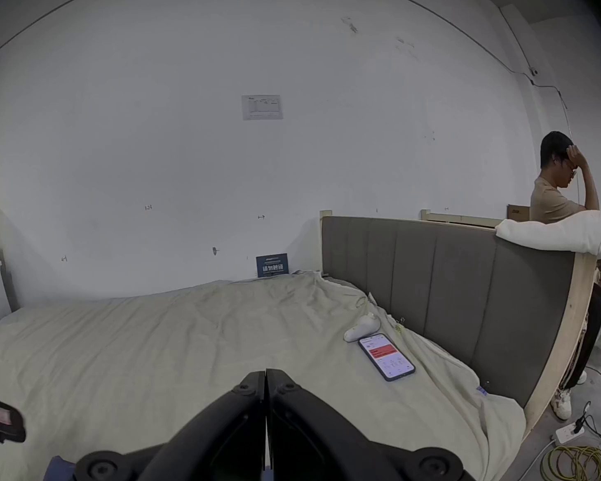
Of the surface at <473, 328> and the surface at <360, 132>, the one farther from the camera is the surface at <360, 132>.
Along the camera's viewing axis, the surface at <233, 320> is 28.4in out.
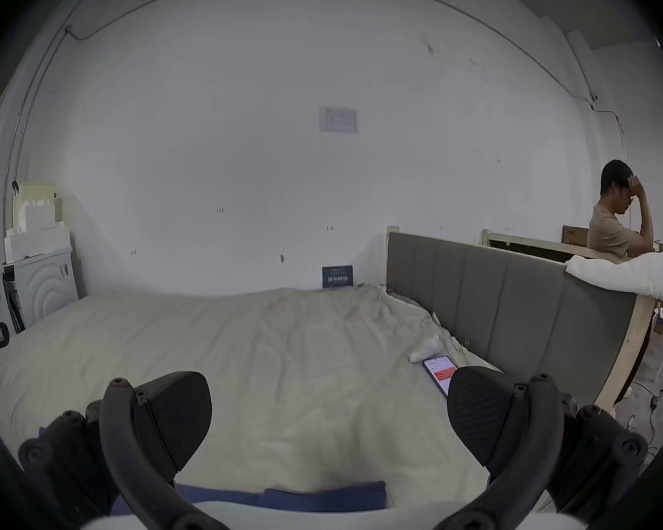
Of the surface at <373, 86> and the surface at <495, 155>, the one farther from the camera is the surface at <495, 155>.
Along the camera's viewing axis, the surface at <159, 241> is 42.3in out.
